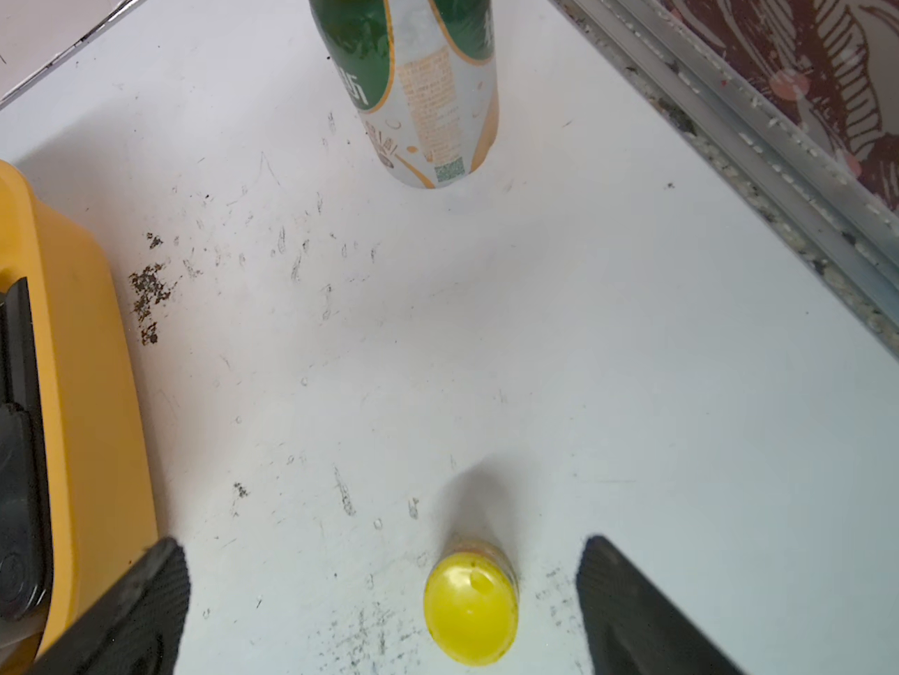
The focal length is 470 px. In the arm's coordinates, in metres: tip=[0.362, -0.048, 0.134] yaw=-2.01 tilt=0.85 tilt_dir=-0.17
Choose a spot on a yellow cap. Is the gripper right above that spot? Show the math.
Yellow cap: at (471, 593)
Spot straight below the gripper: (465, 515)
Offset right in the picture ≈ 0.006 m
Offset up in the picture ≈ -0.022 m
Picture right, in the arm's axes = (cos(yaw), sin(yaw)) = (cos(-2.01), sin(-2.01)) = (-0.425, -0.905)
Picture up, in the arm's axes = (-sin(yaw), cos(yaw)) = (0.905, -0.425)
Move = offset right * picture right + offset up * picture up = 0.006 * (-0.425, -0.905) + (-0.022) * (0.905, -0.425) = (-0.022, 0.004) m
New position = tip + move = (0.362, -0.048) + (-0.022, 0.004) = (0.340, -0.044) m
Length of the move = sqrt((-0.022)^2 + 0.004^2) = 0.022 m
Lined up (within 0.02 m)? 0.022 >= 0.02, so no
